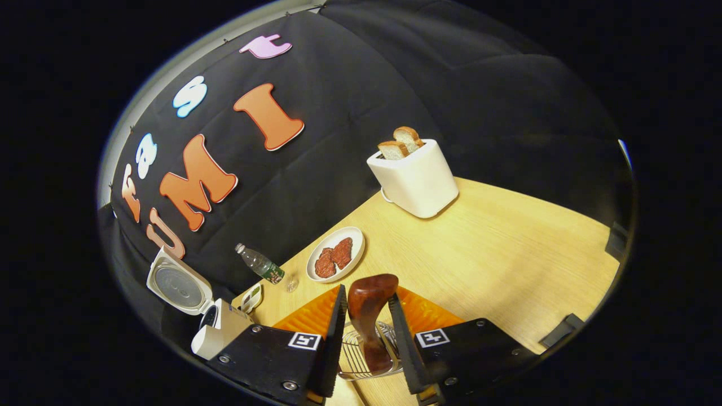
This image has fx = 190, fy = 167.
<question>which one closer to camera, point (383, 91) or the wooden spoon at (369, 304)?</question>
<answer>the wooden spoon at (369, 304)</answer>
<question>So how far away from us is point (448, 216) in this picture?</question>
<answer>approx. 345 millimeters</answer>
<question>How far back from the lens is point (355, 295)?</question>
<answer>approx. 99 millimeters</answer>
<question>Let me know the depth of point (315, 89).</question>
<answer>approx. 512 millimeters</answer>
<question>Tell me whether point (412, 238) is closer to the camera than point (392, 194). Write 1 for yes and 0 for no.</question>
<answer>1</answer>
<question>please estimate depth for point (440, 226)</question>
<answer>approx. 338 millimeters</answer>
